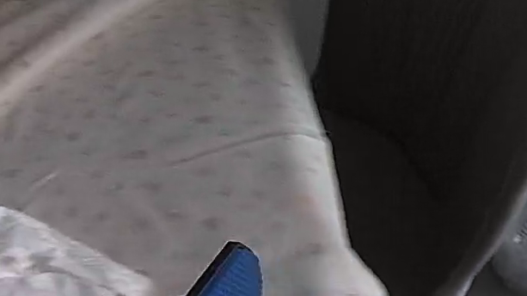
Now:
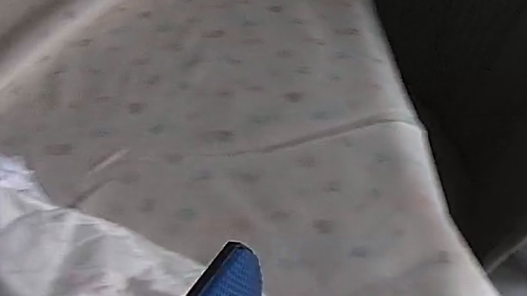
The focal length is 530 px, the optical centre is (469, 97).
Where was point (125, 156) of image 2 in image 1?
[59, 174]
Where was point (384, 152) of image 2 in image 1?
[277, 160]
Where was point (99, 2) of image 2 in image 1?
[50, 53]
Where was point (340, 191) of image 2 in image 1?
[230, 194]
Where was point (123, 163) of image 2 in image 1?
[57, 180]
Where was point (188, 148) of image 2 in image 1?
[109, 165]
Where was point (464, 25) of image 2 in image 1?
[419, 58]
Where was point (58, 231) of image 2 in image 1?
out of view
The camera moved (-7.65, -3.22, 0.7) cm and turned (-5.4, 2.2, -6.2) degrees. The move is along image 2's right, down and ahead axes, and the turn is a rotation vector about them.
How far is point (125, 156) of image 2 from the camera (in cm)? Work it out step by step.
In image 1: (59, 174)
Lens distortion: too large to triangulate
Estimated depth ≈ 21.8 cm
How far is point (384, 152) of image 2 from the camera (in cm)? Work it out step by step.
In image 1: (277, 160)
Lens distortion: too large to triangulate
Estimated depth ≈ 27.2 cm
